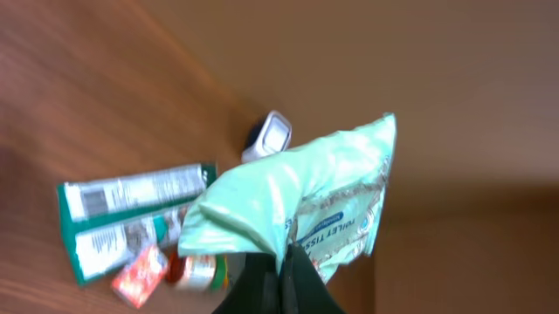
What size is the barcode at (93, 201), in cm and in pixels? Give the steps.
Actual size ~ 3.4 cm
Edge pixels: (92, 192), (97, 215)
Size in pixels = sqrt((97 - 92)**2 + (215 - 192)**2) = 24 px
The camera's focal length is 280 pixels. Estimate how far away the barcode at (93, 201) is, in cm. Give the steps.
Depth = focal length * actual size / size in pixels = 280 * 3.4 / 24 = 39.7 cm
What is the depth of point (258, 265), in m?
0.075
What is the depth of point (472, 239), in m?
0.908
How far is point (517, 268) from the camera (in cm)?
81.2
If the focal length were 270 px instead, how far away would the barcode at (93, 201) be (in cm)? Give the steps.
Depth = focal length * actual size / size in pixels = 270 * 3.4 / 24 = 38.2 cm
